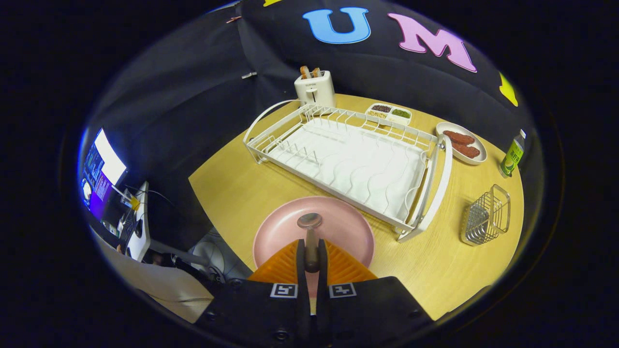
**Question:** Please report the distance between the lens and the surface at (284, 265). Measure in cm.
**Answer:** 9.6 centimetres

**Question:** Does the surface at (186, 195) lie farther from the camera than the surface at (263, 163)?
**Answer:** Yep

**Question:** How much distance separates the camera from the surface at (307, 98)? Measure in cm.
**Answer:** 46.0 centimetres

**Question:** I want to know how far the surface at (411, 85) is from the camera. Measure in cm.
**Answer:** 45.6 centimetres

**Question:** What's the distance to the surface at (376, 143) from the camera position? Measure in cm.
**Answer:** 37.3 centimetres

